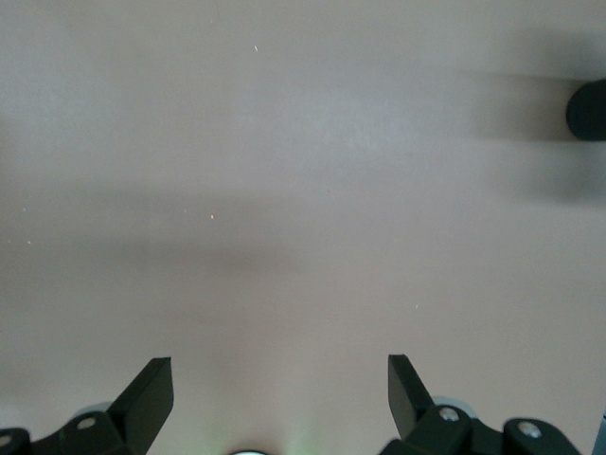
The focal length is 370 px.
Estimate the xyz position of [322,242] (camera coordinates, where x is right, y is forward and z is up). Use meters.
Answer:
(0.029, 0.626, -0.022)

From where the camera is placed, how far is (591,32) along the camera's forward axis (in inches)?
22.42

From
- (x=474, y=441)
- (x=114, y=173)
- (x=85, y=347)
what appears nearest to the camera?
(x=474, y=441)

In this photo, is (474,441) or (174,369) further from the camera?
(174,369)

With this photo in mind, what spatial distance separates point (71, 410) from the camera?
0.681 metres

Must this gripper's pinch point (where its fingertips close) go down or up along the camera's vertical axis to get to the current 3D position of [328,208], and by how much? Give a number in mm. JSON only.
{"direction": "up", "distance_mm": 95}

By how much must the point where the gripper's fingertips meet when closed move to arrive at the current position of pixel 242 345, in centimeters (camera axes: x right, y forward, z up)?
(-10.2, 49.7, -15.1)

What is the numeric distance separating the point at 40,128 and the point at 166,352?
428 millimetres

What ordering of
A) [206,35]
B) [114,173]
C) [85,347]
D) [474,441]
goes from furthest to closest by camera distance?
[85,347]
[114,173]
[206,35]
[474,441]

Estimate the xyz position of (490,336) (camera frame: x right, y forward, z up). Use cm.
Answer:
(34.0, 66.7, -19.6)

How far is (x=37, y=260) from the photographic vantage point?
621 mm

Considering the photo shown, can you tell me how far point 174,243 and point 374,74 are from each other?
0.428 meters

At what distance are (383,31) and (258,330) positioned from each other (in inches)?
21.07

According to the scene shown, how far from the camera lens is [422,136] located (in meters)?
0.595

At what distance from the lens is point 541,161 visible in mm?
607

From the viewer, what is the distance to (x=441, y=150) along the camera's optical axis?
1.971ft

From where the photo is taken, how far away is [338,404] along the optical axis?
0.689 meters

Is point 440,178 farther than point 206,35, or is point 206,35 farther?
point 440,178

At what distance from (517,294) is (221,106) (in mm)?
606

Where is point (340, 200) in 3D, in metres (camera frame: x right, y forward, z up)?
(0.059, 0.613, 0.048)

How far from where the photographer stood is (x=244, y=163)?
0.598 metres

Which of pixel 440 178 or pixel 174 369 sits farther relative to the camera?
pixel 174 369

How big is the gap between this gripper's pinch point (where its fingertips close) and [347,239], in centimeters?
47.2

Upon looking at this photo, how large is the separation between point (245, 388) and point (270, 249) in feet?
0.886

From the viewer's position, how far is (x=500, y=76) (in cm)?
57.9

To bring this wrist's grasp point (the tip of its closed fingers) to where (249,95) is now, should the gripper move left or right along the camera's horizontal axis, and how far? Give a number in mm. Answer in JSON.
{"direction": "left", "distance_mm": 77}

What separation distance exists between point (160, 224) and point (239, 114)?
225 millimetres
